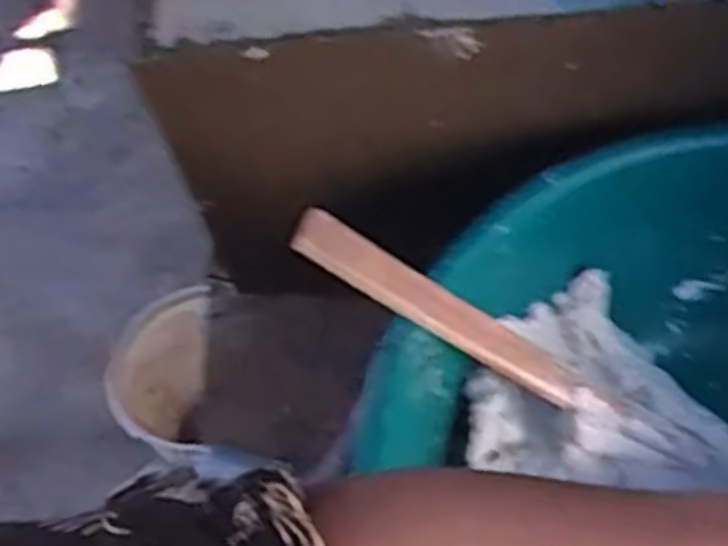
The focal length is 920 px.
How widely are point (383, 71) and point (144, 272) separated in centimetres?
122.0

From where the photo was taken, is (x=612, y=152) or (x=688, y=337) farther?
(x=688, y=337)

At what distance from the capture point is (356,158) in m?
0.591

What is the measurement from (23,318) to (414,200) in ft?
4.084

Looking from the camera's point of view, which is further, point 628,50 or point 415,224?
point 415,224

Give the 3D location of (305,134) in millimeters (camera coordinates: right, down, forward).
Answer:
(-32, -81, 560)

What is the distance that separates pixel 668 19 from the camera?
0.483 m

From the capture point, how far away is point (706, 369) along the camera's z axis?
2.042 feet

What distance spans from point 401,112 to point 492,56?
74mm

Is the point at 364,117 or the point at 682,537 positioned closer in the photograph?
the point at 682,537

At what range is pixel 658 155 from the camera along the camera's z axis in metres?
0.516

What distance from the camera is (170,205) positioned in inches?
66.43

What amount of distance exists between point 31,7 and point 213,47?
1688 mm

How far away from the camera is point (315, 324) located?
65.8 cm

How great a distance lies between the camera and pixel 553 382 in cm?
48.1

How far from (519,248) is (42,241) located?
138.1 cm

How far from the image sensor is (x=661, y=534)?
0.246m

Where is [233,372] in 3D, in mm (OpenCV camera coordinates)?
(-88, 70, 666)

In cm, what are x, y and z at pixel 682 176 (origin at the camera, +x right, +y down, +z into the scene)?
(19.0, -5.8, 53.3)

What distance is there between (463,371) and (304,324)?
167mm

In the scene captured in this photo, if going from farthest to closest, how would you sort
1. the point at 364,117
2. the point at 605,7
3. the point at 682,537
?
the point at 364,117 → the point at 605,7 → the point at 682,537

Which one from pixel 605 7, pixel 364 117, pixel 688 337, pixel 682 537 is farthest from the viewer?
pixel 688 337

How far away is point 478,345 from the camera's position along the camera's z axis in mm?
468
